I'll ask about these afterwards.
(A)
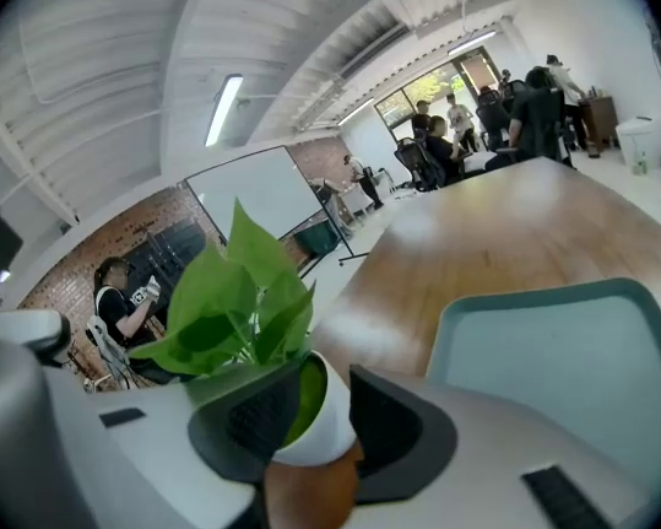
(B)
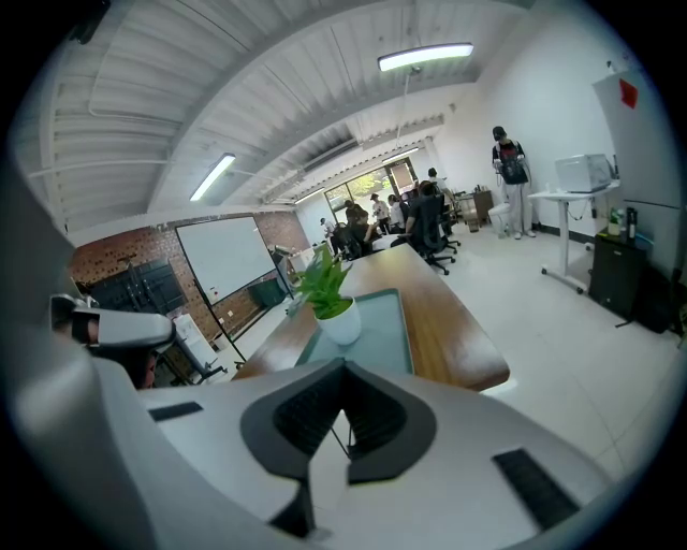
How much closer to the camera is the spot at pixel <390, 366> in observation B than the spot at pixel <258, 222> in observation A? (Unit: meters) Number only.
1.37

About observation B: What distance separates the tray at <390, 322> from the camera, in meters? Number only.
0.38

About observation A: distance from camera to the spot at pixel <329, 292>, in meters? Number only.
2.24

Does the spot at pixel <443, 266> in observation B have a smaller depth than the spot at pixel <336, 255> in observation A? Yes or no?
Yes.

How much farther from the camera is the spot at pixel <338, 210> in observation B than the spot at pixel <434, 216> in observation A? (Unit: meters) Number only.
4.67

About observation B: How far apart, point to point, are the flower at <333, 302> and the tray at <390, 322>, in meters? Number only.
0.15

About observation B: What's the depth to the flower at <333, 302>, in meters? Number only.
0.35

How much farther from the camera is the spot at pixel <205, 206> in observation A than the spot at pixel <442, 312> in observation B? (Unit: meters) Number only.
1.01

